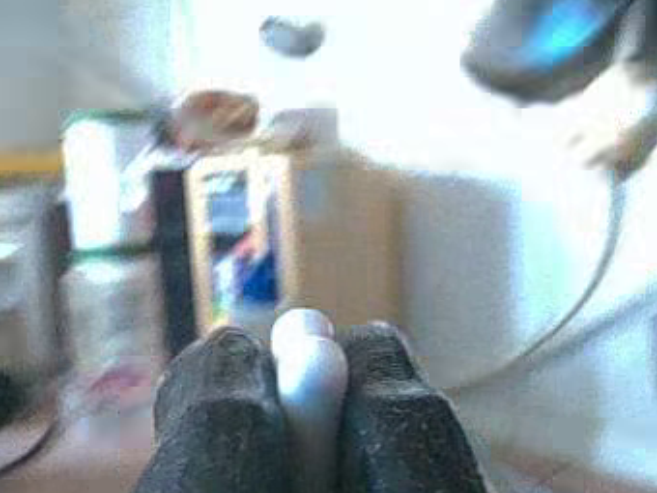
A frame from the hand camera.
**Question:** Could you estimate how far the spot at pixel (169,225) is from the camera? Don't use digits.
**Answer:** thirty-two inches

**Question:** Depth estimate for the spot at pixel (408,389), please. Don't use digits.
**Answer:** three inches

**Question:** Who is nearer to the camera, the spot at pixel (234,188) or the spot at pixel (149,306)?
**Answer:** the spot at pixel (234,188)

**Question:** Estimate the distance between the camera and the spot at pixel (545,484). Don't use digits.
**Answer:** twenty-seven inches

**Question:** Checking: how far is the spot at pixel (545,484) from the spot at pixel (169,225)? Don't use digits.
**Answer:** seventeen inches

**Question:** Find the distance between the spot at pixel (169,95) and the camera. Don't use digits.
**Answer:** forty-one inches

